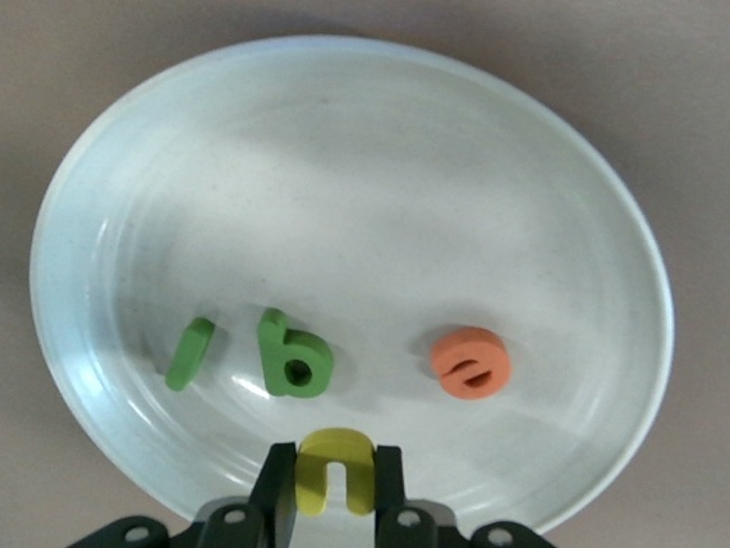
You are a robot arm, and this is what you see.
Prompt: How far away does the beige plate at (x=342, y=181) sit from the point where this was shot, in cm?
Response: Approximately 16.5 cm

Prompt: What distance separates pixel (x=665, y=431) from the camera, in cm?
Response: Approximately 19.8 cm

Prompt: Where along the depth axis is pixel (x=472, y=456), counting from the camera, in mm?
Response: Approximately 206 mm

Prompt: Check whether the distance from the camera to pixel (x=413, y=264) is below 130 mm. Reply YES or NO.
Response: NO

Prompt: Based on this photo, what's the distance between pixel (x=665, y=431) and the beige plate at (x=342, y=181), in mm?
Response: Approximately 152 mm

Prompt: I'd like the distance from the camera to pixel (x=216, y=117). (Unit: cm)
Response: Approximately 15.3 cm

